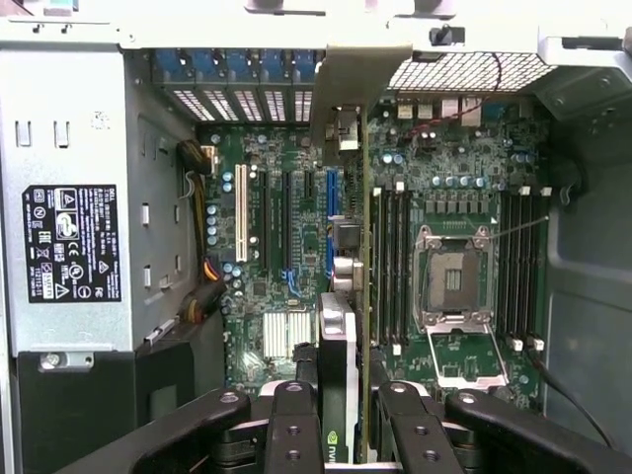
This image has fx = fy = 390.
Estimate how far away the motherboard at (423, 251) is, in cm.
36.7
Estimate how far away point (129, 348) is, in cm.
21.6
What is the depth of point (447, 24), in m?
0.206
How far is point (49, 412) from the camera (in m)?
0.215
